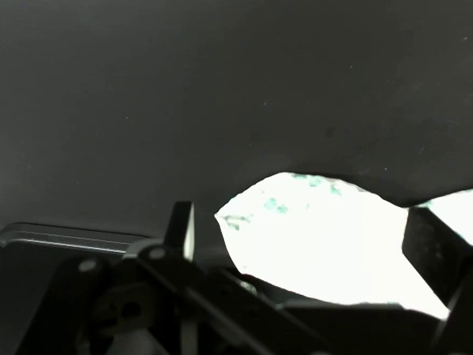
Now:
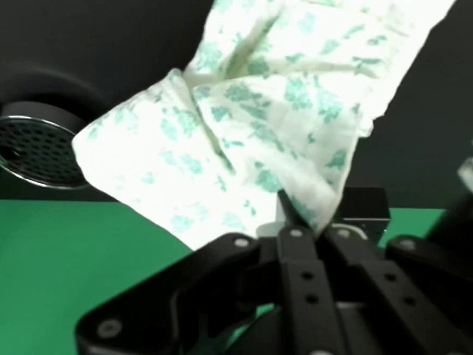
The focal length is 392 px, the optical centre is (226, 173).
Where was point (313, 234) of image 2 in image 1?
on the gripper
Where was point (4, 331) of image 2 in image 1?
out of view
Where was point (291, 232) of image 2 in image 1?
on the gripper
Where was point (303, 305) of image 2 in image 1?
on the gripper
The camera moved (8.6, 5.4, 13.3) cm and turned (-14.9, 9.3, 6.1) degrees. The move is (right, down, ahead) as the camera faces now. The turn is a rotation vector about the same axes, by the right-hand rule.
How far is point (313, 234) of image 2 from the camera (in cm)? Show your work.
Match in image 1: it moves with the camera, so can't triangulate
Depth by eye ≈ 13.3 cm
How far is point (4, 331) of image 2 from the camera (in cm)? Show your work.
Match in image 1: out of view, so can't triangulate
Depth by eye ≈ 53.3 cm
